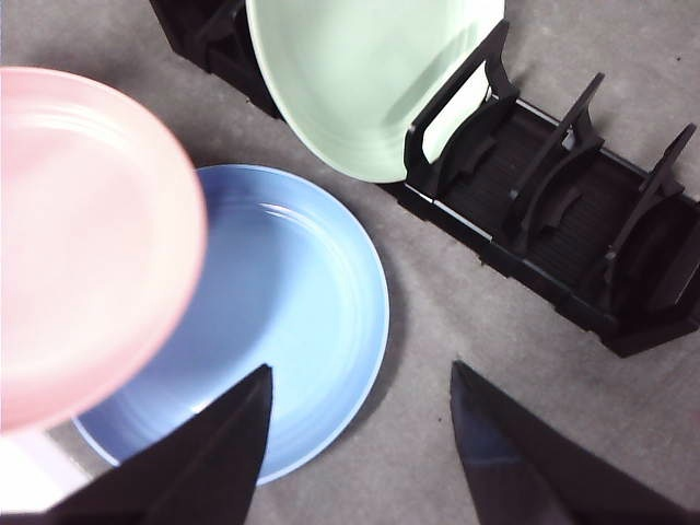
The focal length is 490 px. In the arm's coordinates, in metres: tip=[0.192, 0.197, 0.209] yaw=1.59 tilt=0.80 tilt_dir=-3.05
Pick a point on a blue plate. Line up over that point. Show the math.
Blue plate: pixel (292, 298)
Spot straight below the gripper: (380, 441)
Offset right in the image ≈ -0.055 m
Offset up in the image ≈ 0.086 m
Image right, in the arm's axes = (cos(yaw), sin(yaw)) = (cos(1.59), sin(1.59)) = (-0.019, 1.000)
Image up, in the arm's axes = (-sin(yaw), cos(yaw)) = (-1.000, -0.019)
Move = offset right × image right + offset up × image up = -0.055 × (-0.019, 1.000) + 0.086 × (-1.000, -0.019) = (-0.085, -0.057) m
New position = tip + move = (0.192, 0.197) + (-0.085, -0.057) = (0.107, 0.140) m
Length of the move = √((-0.085)² + (-0.057)²) = 0.102 m
Lined up to begin with (within 0.02 m)? 0.102 ≥ 0.02, so no
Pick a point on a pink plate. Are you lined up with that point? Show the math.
Pink plate: pixel (105, 218)
Spot straight below the gripper: (380, 441)
Offset right in the image ≈ -0.160 m
Offset up in the image ≈ 0.119 m
Image right, in the arm's axes = (cos(yaw), sin(yaw)) = (cos(1.59), sin(1.59)) = (-0.019, 1.000)
Image up, in the arm's axes = (-sin(yaw), cos(yaw)) = (-1.000, -0.019)
Move = offset right × image right + offset up × image up = -0.160 × (-0.019, 1.000) + 0.119 × (-1.000, -0.019) = (-0.116, -0.162) m
New position = tip + move = (0.192, 0.197) + (-0.116, -0.162) = (0.076, 0.035) m
Length of the move = √((-0.116)² + (-0.162)²) = 0.199 m
Lined up (within 0.02 m)? 0.199 ≥ 0.02, so no
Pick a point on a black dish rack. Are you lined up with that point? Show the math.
Black dish rack: pixel (596, 232)
Spot straight below the gripper: (380, 441)
Offset right in the image ≈ 0.147 m
Offset up in the image ≈ 0.134 m
Image right, in the arm's axes = (cos(yaw), sin(yaw)) = (cos(1.59), sin(1.59)) = (-0.019, 1.000)
Image up, in the arm's axes = (-sin(yaw), cos(yaw)) = (-1.000, -0.019)
Move = offset right × image right + offset up × image up = 0.147 × (-0.019, 1.000) + 0.134 × (-1.000, -0.019) = (-0.137, 0.144) m
New position = tip + move = (0.192, 0.197) + (-0.137, 0.144) = (0.055, 0.341) m
Length of the move = √((-0.137)² + 0.144²) = 0.199 m
Lined up (within 0.02 m)? 0.199 ≥ 0.02, so no
